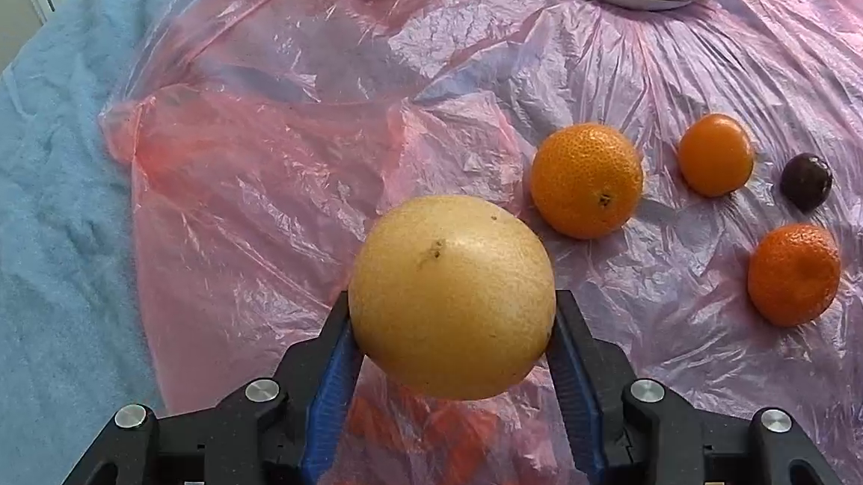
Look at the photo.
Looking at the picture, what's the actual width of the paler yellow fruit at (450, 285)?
roughly 1.8 in
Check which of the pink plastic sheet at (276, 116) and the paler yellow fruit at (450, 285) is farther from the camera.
The pink plastic sheet is further.
